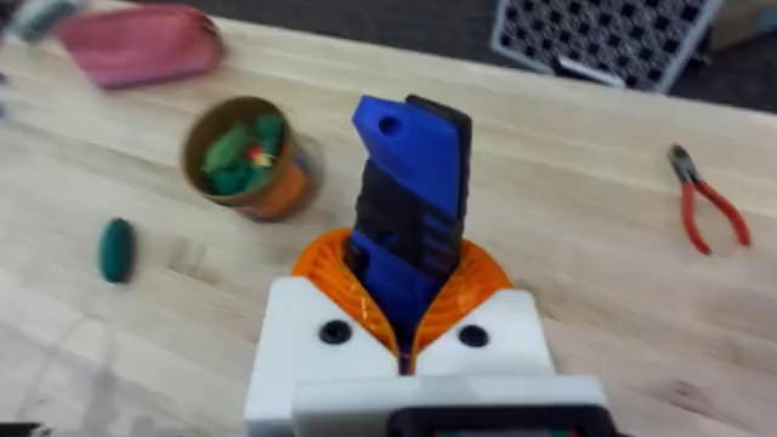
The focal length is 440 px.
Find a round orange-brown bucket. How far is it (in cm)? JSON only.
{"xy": [262, 202], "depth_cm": 53.3}
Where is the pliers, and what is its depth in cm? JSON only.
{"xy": [692, 181], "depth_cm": 51.8}
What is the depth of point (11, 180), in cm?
68.5
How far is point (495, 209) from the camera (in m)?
0.551
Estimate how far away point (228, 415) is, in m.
0.507
